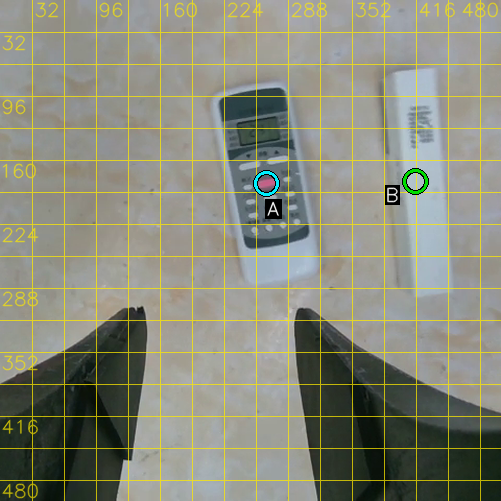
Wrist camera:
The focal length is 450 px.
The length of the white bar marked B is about 5.9 inches.
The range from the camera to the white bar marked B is 11.8 inches.
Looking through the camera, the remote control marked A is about 11.8 inches away.
